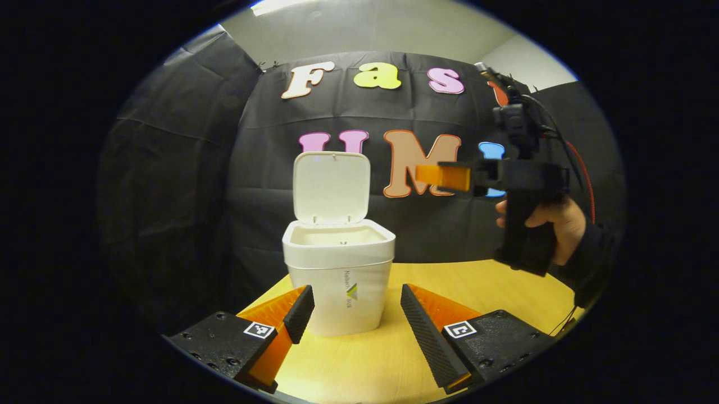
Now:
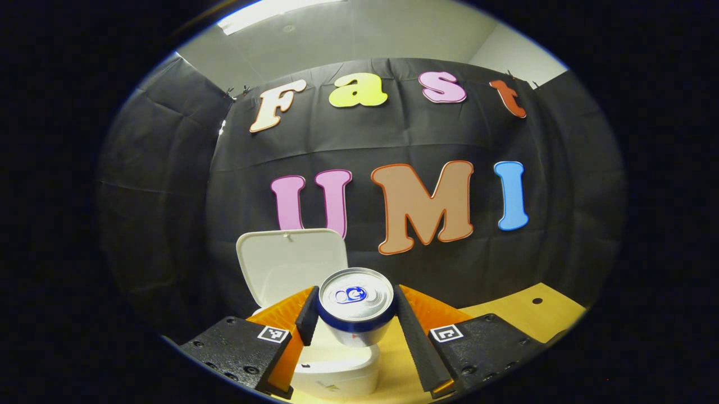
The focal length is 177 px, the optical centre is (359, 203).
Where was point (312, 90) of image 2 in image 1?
[339, 70]
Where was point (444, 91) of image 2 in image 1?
[446, 84]
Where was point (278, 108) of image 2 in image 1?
[309, 81]
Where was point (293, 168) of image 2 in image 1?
[321, 127]
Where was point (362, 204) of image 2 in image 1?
[374, 158]
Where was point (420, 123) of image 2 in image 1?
[424, 105]
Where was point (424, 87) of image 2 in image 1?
[431, 80]
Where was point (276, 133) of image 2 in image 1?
[307, 100]
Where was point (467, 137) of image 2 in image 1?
[459, 120]
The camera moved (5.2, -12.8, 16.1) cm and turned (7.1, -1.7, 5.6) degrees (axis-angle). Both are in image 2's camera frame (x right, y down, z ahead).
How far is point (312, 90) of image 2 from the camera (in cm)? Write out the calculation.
Same point in image 1: (339, 70)
Lens distortion: too large to triangulate
Estimated depth ≈ 59.7 cm
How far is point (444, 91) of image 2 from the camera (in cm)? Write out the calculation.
Same point in image 1: (446, 84)
Lens distortion: too large to triangulate
Estimated depth ≈ 48.5 cm
